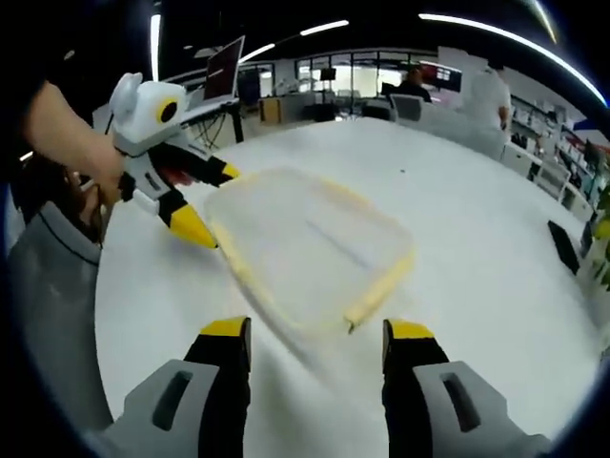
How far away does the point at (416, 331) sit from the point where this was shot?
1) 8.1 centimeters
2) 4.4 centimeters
1)
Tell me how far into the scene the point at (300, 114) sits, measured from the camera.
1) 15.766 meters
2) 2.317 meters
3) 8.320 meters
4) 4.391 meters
4)
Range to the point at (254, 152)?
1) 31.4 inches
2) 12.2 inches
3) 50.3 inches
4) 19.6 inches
4)
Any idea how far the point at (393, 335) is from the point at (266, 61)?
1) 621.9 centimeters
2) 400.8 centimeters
1)
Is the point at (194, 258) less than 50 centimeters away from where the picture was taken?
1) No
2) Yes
2)
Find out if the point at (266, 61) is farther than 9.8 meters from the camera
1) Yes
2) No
2)
